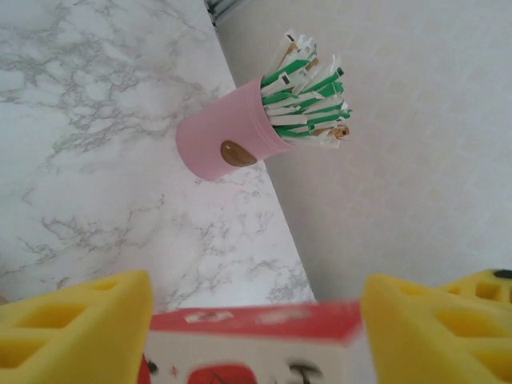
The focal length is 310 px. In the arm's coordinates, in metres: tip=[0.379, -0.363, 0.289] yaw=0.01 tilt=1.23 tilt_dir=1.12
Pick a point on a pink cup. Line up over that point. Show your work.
Pink cup: pixel (216, 144)
Going straight down, the gripper lands: left of the picture
Offset right in the picture ≈ 0.153 m
Offset up in the picture ≈ 0.233 m
Picture right, in the arm's axes = (cos(yaw), sin(yaw)) = (cos(0.01), sin(0.01)) = (1.000, 0.010)
Picture up, in the arm's axes = (-sin(yaw), cos(yaw)) = (-0.010, 1.000)
Move = offset right × picture right + offset up × picture up = 0.153 × (1.000, 0.010) + 0.233 × (-0.010, 1.000) = (0.151, 0.235) m
Goal = tip + move = (0.379, -0.363) + (0.151, 0.235) = (0.530, -0.128) m
Distance to move = √(0.151² + 0.235²) = 0.279 m
Lined up to begin with (within 0.02 m)? 0.279 ≥ 0.02, so no
